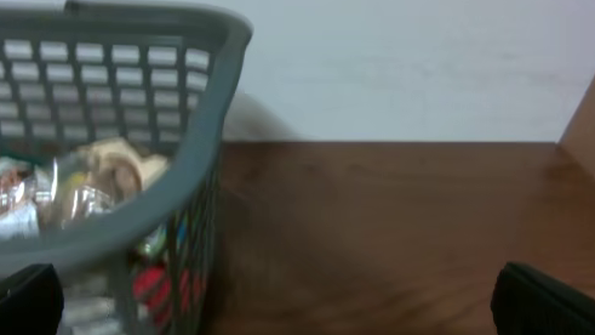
Tell me if point column 229, row 45 is nearer to the camera than 7in.
Answer: No.
Tell me if point column 576, row 102 is nearer to the camera than 50in.
Answer: Yes.
Tell me if point column 478, row 177 is nearer to the camera than 40in.
Answer: Yes.
Tell me if point column 127, row 186 is nearer to the camera than 8.1in.
Answer: No.
